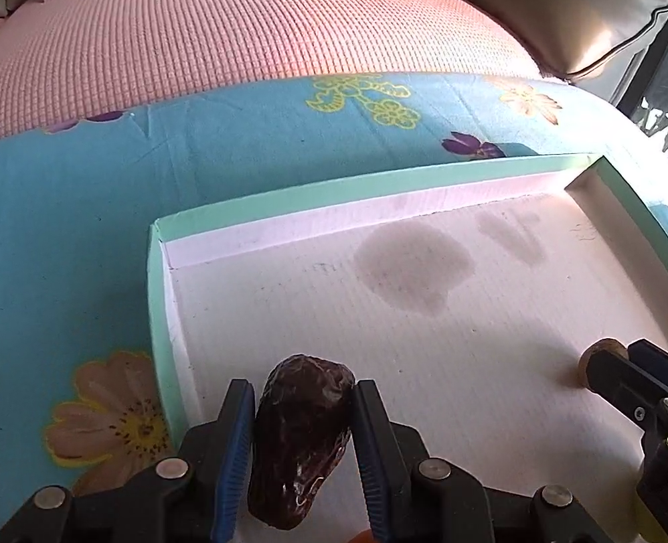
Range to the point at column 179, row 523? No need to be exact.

63 millimeters

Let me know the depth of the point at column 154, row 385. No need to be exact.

145 millimeters

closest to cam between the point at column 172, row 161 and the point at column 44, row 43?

The point at column 172, row 161

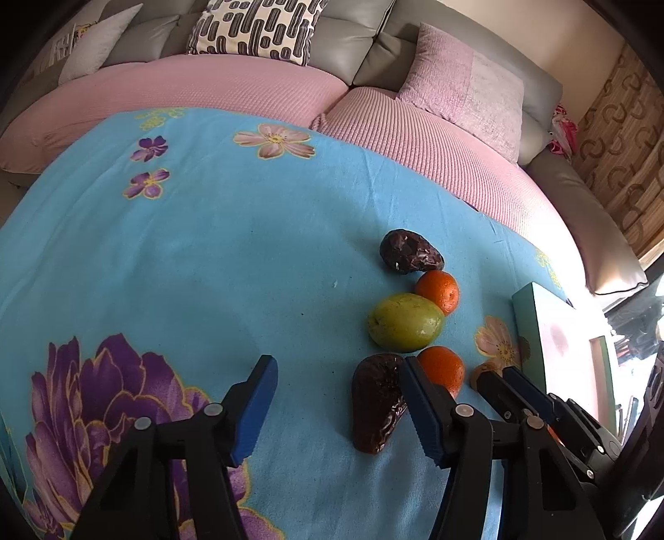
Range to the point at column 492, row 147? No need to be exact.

531 millimeters

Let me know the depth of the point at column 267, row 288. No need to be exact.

154 millimeters

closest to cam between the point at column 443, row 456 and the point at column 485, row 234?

The point at column 443, row 456

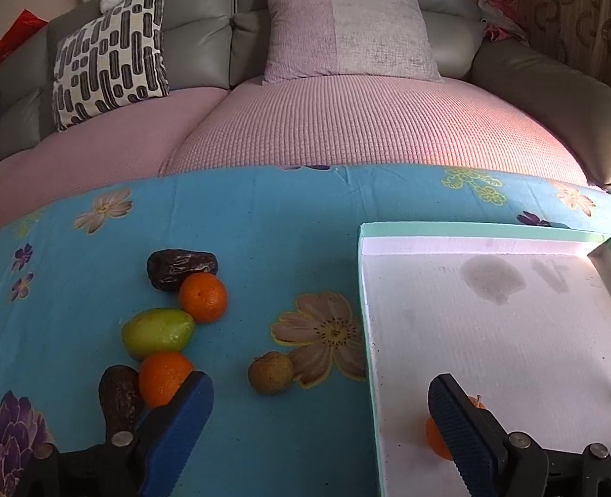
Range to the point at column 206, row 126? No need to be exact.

497 millimeters

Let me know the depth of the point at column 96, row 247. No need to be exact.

279 millimeters

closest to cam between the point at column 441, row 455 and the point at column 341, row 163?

The point at column 441, row 455

